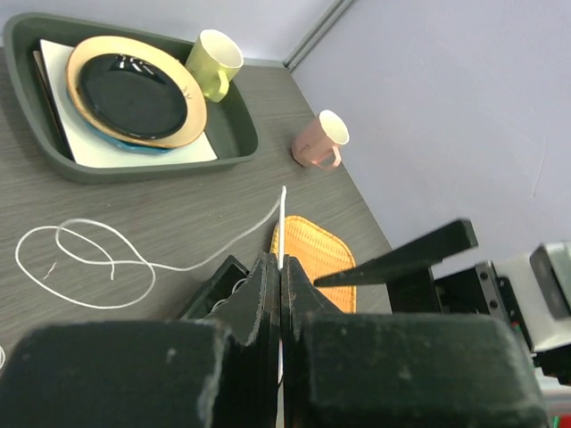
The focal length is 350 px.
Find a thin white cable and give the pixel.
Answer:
[86, 259]

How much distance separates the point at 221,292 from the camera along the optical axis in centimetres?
50.1

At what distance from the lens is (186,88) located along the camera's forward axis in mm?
570

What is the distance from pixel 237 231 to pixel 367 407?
0.573 meters

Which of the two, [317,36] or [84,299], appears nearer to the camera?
[84,299]

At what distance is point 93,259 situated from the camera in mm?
436

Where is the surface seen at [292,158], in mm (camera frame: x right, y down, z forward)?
(13, -127, 773)

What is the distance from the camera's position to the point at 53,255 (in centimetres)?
41.1

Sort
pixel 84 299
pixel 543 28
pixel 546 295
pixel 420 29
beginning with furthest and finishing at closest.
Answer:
pixel 420 29 > pixel 543 28 > pixel 84 299 > pixel 546 295

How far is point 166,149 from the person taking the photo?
508mm

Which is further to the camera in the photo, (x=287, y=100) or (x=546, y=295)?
(x=287, y=100)

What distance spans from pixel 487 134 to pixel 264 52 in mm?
549

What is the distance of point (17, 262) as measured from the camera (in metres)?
0.387

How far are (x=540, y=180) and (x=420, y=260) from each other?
0.577 metres

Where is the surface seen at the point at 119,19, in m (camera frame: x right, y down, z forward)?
(-0.277, -0.328, 0.577)

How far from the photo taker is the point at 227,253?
56.3 centimetres

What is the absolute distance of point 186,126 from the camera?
1.763 ft

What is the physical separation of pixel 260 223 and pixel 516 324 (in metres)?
0.457
